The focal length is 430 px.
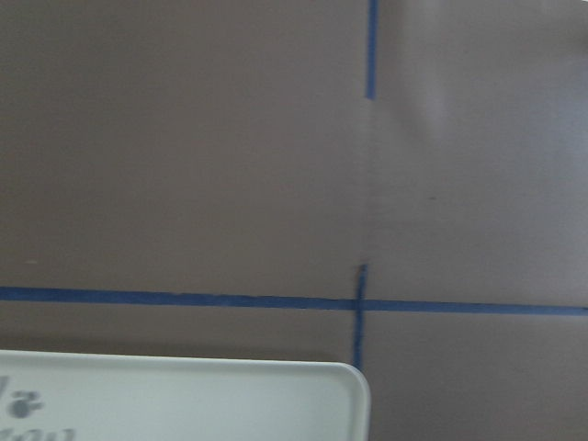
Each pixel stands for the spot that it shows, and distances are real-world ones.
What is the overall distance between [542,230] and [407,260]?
0.568ft

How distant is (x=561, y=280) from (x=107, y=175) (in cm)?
47.2

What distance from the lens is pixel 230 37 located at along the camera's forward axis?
402mm

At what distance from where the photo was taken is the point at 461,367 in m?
0.41

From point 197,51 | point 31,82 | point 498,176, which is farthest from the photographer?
point 498,176

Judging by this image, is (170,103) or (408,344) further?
(408,344)

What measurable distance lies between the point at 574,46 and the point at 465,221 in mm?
291

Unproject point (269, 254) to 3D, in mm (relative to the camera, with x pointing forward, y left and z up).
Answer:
(379, 22, -28)

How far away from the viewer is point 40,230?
1.087 ft

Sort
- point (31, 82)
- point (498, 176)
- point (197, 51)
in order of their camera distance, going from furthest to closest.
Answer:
point (498, 176) > point (197, 51) > point (31, 82)

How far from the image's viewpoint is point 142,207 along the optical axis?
35.5cm

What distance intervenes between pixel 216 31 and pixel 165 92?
78 mm

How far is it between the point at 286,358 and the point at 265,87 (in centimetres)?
24.8

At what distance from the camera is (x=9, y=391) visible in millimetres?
306

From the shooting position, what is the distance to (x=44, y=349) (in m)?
0.32

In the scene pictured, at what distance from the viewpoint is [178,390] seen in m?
0.34

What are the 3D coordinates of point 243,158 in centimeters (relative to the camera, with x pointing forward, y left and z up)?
(38.7, 4.6, 5.8)

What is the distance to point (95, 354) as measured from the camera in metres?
0.33

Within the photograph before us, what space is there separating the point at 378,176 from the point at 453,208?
0.288ft

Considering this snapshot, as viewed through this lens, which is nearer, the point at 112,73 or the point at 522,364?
the point at 112,73

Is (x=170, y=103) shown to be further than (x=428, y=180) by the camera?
No

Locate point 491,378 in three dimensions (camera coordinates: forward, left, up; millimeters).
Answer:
(422, -195, -154)

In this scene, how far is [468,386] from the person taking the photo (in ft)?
1.35
